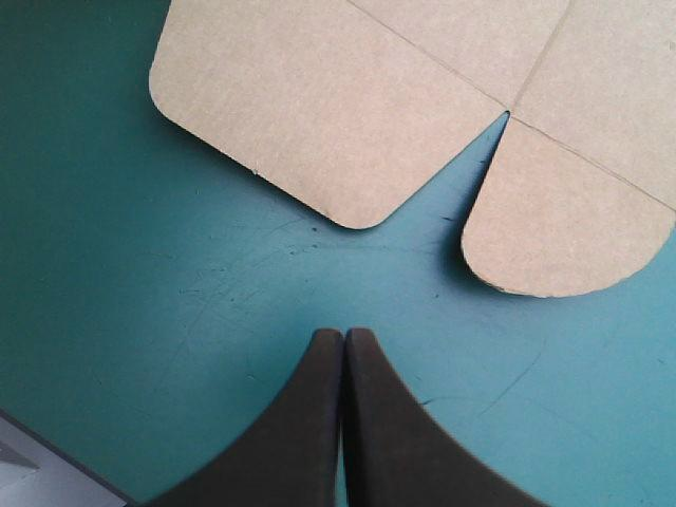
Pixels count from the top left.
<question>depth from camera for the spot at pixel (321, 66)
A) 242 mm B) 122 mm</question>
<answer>A</answer>
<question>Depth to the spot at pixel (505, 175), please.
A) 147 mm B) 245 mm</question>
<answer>B</answer>
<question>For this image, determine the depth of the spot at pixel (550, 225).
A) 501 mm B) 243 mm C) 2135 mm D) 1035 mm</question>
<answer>B</answer>
